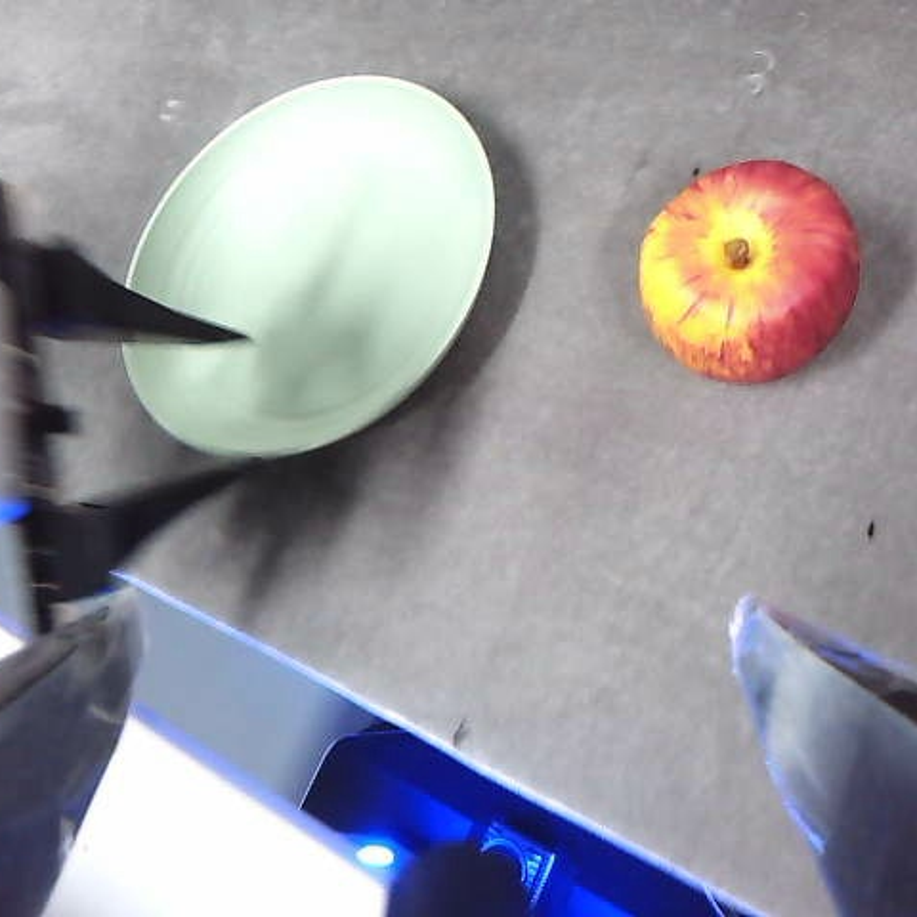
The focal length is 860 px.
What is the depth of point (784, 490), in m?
0.31
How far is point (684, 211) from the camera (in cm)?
28.7
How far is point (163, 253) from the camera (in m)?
0.46
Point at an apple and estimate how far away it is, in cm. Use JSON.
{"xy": [751, 270], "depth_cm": 27.7}
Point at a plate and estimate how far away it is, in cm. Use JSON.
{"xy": [335, 247], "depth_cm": 43.1}
